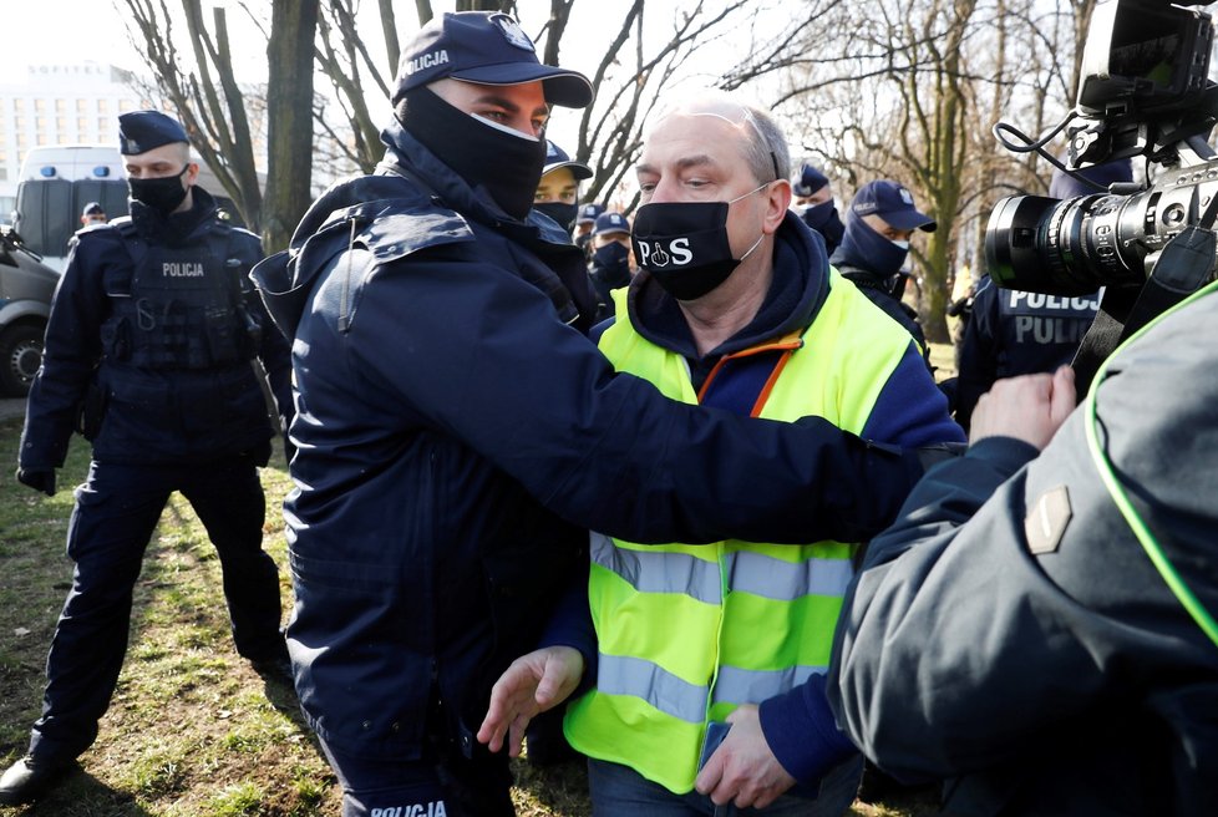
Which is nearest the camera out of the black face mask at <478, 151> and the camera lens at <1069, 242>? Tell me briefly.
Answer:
I'd say the camera lens.
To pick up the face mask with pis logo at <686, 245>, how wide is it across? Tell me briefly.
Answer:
0.5 feet, roughly.
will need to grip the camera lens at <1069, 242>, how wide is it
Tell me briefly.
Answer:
I'd put it at 0.3 feet.
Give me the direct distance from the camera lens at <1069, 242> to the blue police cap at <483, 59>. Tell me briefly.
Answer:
I'd say 2.6 feet.
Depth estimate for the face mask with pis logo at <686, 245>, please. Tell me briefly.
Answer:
The camera is 5.5 feet from the face mask with pis logo at <686, 245>.
